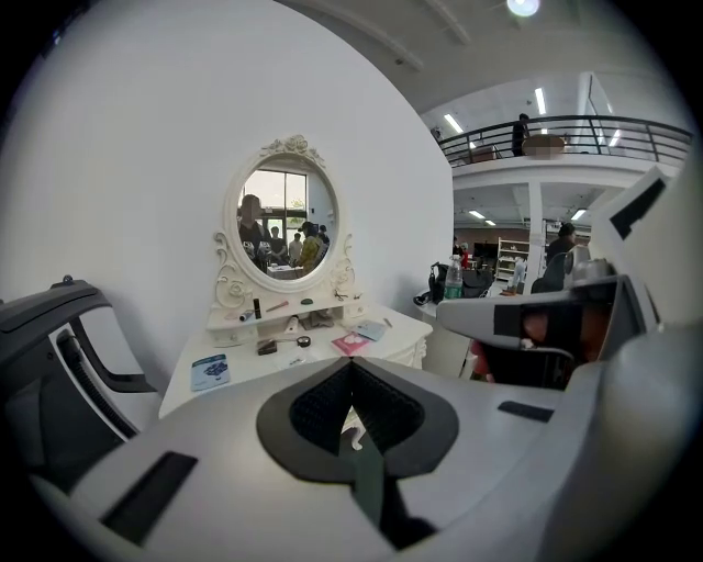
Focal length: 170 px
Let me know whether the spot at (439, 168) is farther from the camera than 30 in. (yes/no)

Yes.

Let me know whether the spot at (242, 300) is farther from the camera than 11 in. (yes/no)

Yes.

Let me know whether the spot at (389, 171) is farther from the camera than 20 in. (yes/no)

Yes.

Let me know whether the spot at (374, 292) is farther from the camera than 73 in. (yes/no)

No.

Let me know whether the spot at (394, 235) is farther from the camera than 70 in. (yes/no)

No.

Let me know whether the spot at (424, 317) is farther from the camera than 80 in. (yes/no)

No.

